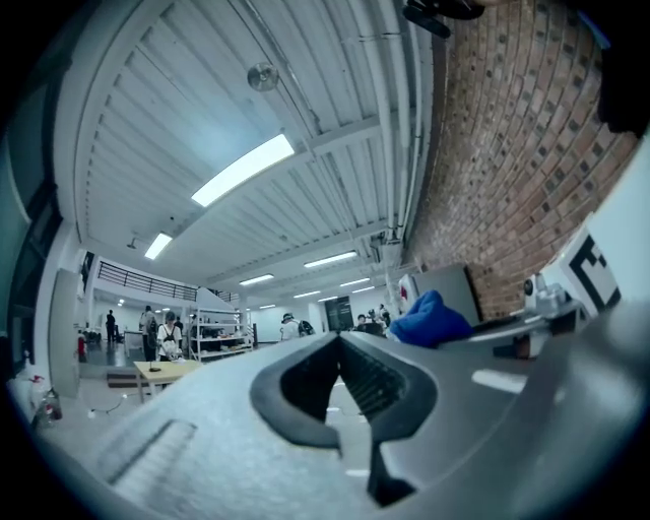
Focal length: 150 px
Query: closer one? pixel (318, 132) / the cloth at (430, 317)
Result: The cloth at (430, 317).
Query: I wonder if pixel (311, 137) is further away from the camera than pixel (244, 275). Write 1 for yes and 0 for no.
Result: 0
Query: Which sits in front relative to the camera, pixel (310, 172) or pixel (295, 243)?
Result: Pixel (310, 172).
Query: Checking: how far is pixel (254, 128) from my camera right now?
Result: 3.4 ft.
Query: Depth estimate for pixel (244, 241), please.
Result: 8.8 ft.
Query: For the log: distance between pixel (254, 128) and pixel (244, 241)?
Result: 6.9 ft.
